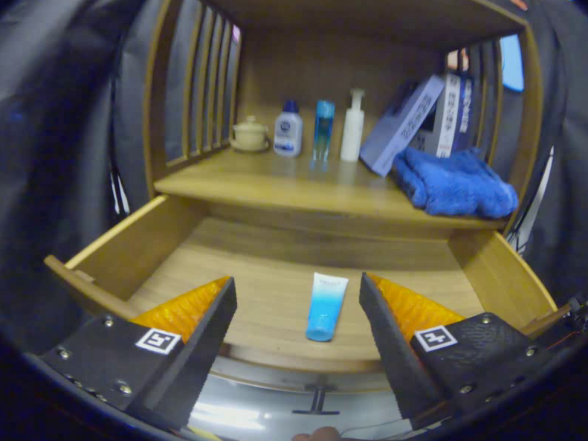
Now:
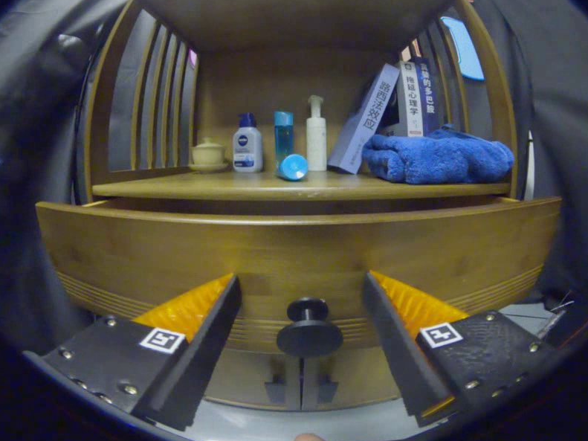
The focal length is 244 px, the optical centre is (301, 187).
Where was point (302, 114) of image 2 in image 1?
[343, 105]
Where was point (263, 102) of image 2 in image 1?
[306, 86]
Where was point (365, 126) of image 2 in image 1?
[401, 135]
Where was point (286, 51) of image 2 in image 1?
[337, 43]
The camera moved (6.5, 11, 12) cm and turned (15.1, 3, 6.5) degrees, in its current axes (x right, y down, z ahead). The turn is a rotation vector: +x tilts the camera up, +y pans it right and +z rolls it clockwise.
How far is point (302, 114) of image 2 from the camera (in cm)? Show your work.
Same point in image 1: (343, 105)
Lens distortion: too large to triangulate
Depth ≈ 58.0 cm
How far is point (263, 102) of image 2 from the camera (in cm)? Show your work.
Same point in image 1: (306, 86)
Lens distortion: too large to triangulate
Depth ≈ 58.0 cm
